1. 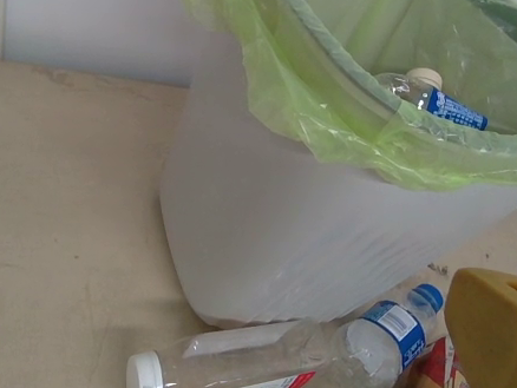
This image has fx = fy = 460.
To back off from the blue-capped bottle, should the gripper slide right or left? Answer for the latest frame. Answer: left
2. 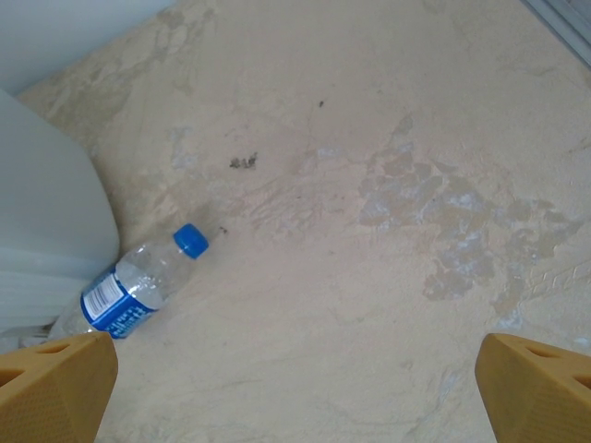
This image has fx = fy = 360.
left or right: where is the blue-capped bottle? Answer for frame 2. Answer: left
